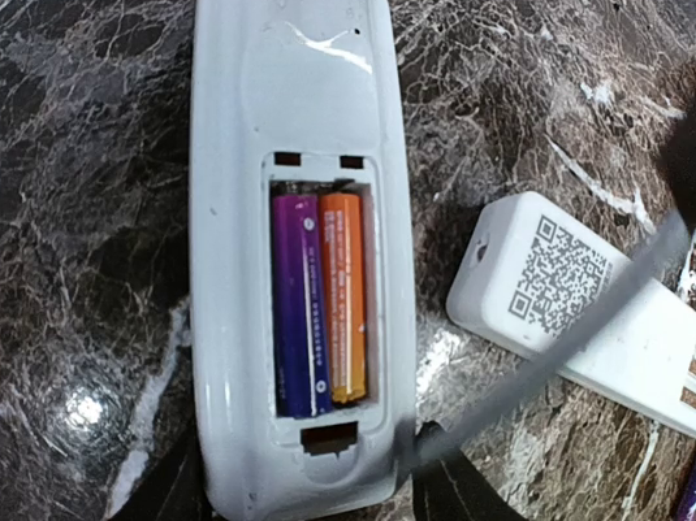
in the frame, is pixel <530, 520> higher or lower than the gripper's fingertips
lower
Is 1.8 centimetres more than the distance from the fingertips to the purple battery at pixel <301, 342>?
no
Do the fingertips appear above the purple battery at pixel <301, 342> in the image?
no
